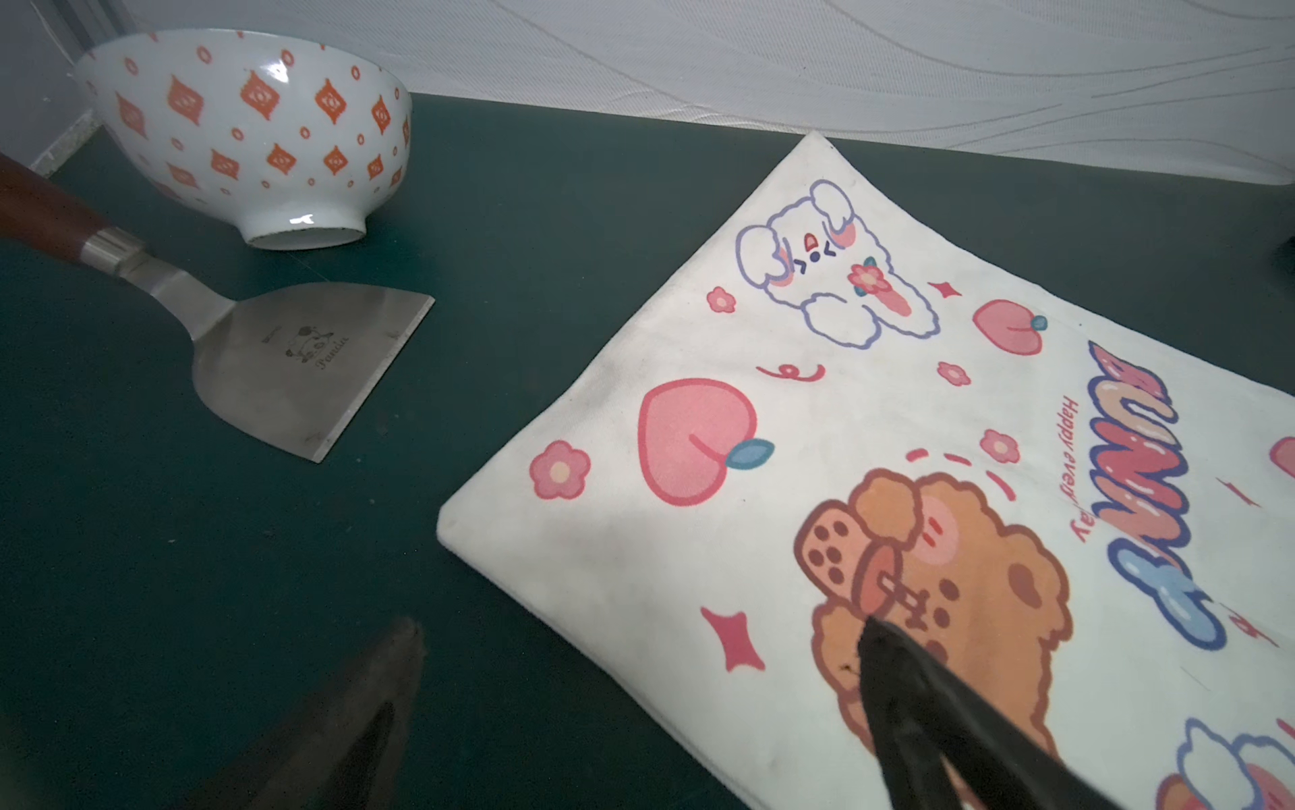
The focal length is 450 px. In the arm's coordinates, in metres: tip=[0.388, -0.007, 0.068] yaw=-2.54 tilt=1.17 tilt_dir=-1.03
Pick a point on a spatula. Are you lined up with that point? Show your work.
Spatula: at (294, 352)
Where the gripper would land if lowered vertically: (617, 692)
Gap right in the picture: about -0.140 m
Gap up in the picture: about 0.112 m
Picture right, in the arm's axes = (cos(yaw), sin(yaw)) = (cos(-2.54), sin(-2.54)) = (-0.824, -0.566)
Picture up, in the arm's axes = (-sin(yaw), cos(yaw)) = (0.566, -0.824)
Move = gap right * picture right + gap up * picture up = -0.140 * (-0.824, -0.566) + 0.112 * (0.566, -0.824) = (0.179, -0.013) m
Target = tip + move = (0.388, -0.007) + (0.179, -0.013) = (0.567, -0.020) m
Length of the move = sqrt(0.179^2 + (-0.013)^2) = 0.179 m
Lined up (within 0.02 m)? 0.179 >= 0.02, so no
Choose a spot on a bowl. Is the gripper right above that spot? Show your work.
Bowl: at (263, 125)
Where the gripper would land if lowered vertically: (617, 692)
Gap right in the picture: about -0.146 m
Gap up in the picture: about 0.160 m
Picture right, in the arm's axes = (cos(yaw), sin(yaw)) = (cos(-2.54), sin(-2.54)) = (-0.824, -0.566)
Picture up, in the arm's axes = (-sin(yaw), cos(yaw)) = (0.566, -0.824)
Move = gap right * picture right + gap up * picture up = -0.146 * (-0.824, -0.566) + 0.160 * (0.566, -0.824) = (0.211, -0.049) m
Target = tip + move = (0.388, -0.007) + (0.211, -0.049) = (0.599, -0.056) m
Length of the move = sqrt(0.211^2 + (-0.049)^2) = 0.217 m
Lined up (within 0.02 m)? 0.217 >= 0.02, so no
